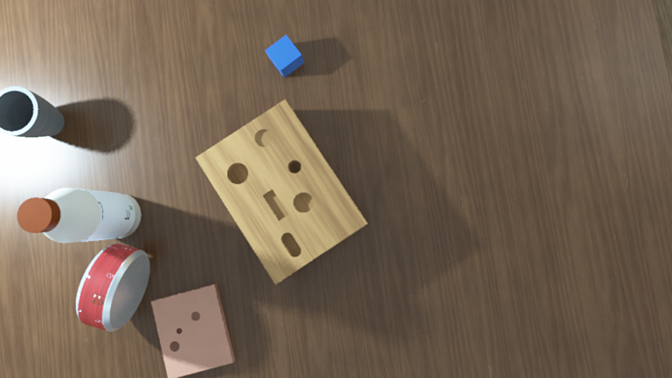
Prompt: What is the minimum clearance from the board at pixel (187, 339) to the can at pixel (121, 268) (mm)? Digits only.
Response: 11

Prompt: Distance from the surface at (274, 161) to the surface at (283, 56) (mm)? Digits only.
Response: 121

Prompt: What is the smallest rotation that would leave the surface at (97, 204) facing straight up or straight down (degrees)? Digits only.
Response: 90

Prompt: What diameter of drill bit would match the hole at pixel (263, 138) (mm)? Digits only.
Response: 19

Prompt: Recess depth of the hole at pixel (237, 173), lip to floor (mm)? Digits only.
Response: 11

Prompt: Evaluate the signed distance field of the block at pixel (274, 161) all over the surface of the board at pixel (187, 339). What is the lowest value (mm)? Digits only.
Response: 65

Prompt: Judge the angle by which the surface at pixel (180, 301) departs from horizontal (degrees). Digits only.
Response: 0

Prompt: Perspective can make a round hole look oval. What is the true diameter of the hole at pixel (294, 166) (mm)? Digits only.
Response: 14

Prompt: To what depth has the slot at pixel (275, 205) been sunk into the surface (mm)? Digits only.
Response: 5

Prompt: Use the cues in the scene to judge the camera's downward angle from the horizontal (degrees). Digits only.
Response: 86

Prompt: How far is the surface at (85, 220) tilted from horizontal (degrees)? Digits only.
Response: 67

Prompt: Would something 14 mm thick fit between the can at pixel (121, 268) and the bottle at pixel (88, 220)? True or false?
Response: False

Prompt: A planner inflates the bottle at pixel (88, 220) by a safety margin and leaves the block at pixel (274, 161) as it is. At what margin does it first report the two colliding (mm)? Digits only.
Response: 94

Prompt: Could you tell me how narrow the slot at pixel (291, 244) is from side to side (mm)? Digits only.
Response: 13

